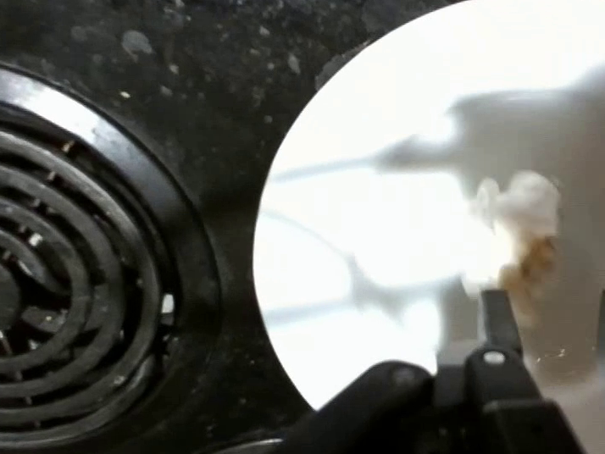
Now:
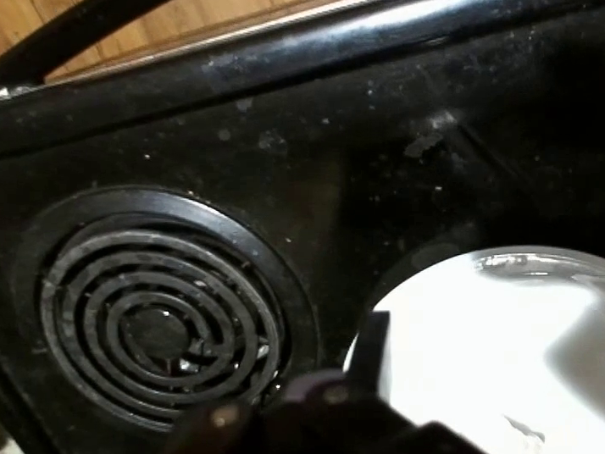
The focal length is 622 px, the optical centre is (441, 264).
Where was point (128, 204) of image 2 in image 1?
out of view
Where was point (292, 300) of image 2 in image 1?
[156, 189]
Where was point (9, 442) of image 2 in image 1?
out of view
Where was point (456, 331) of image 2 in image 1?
[406, 184]
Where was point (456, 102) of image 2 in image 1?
out of view
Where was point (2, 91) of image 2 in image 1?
out of view
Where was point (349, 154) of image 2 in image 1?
out of view
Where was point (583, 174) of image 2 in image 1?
out of view
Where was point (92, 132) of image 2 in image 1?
out of view
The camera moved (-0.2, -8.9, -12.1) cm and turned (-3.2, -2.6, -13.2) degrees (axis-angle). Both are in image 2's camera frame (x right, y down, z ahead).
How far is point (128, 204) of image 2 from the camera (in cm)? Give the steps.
Match in image 1: out of view, so can't triangulate
Depth ≈ 35.0 cm
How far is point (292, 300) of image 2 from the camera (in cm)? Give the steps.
Match in image 1: (156, 189)
Lens distortion: small
With the camera's turn undone = (156, 189) rotated by (3.2, 2.6, 13.2) degrees = (215, 96)
Shift in y = 96 - 300 = -204 px
Pixels from centre = 96 - 264 = -168 px
Depth = (focal length × move down - pixels from centre × move ahead) / shift = (622 × (-8.9) - (-168) × (-12.1)) / (-204) = (-5535.8 - 2032.8) / (-204) = -7568.6 / (-204) = 37.1 cm
